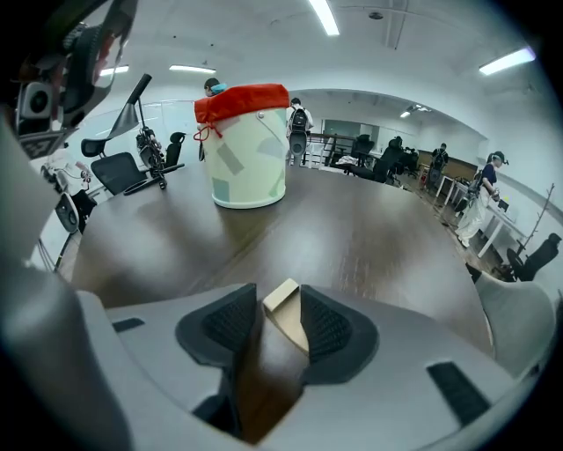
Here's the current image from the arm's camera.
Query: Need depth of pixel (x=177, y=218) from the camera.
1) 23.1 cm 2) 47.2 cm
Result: 1
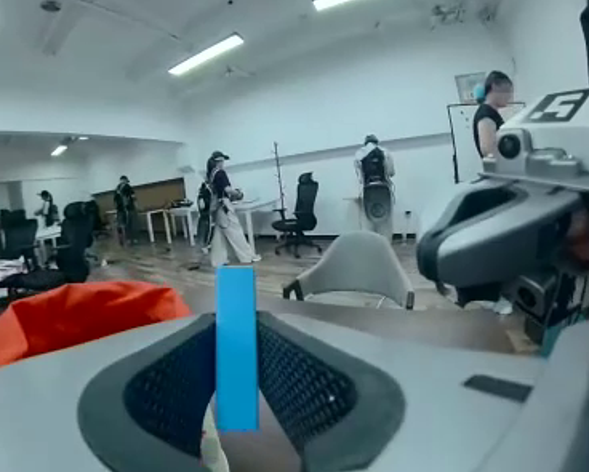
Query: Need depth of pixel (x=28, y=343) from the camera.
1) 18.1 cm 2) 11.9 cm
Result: 2
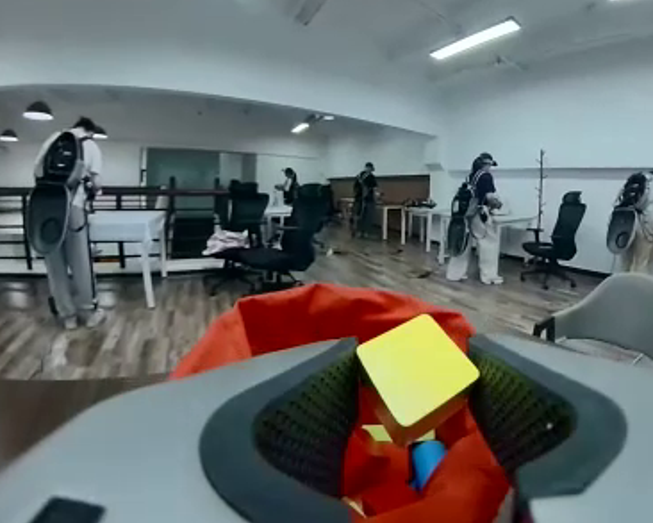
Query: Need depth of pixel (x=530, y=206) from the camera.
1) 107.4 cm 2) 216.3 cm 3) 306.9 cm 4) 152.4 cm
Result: 3
